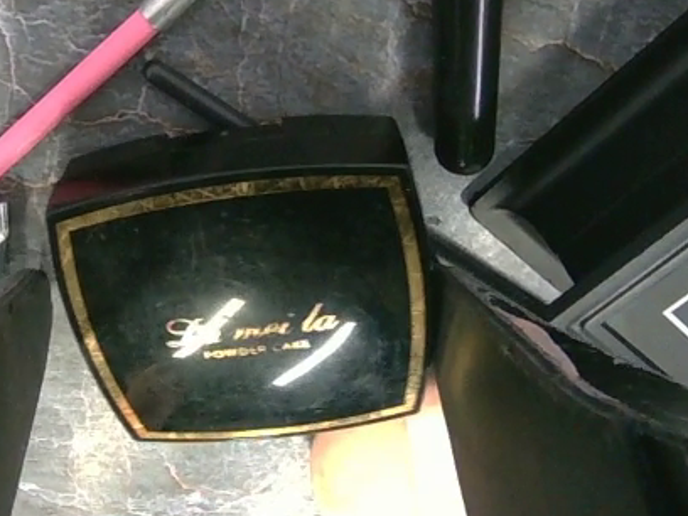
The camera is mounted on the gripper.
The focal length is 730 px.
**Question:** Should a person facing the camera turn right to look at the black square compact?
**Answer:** Yes

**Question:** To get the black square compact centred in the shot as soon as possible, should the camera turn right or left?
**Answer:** Left

